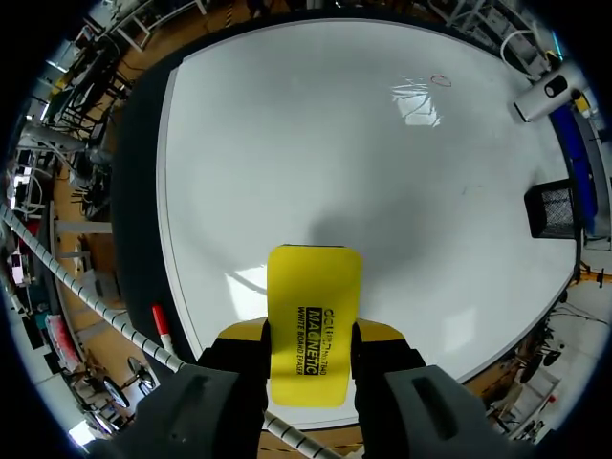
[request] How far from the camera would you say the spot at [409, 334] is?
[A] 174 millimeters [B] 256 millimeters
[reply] A
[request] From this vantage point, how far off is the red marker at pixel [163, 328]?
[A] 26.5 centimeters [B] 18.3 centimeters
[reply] B
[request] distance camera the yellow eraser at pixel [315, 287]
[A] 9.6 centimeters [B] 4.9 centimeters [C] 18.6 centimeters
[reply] A
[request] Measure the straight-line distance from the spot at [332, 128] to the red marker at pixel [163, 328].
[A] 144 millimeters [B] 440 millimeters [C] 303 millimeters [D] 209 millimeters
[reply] C
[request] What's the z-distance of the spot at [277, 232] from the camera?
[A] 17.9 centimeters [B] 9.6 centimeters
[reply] A
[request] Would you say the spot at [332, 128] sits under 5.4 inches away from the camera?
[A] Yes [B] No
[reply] B
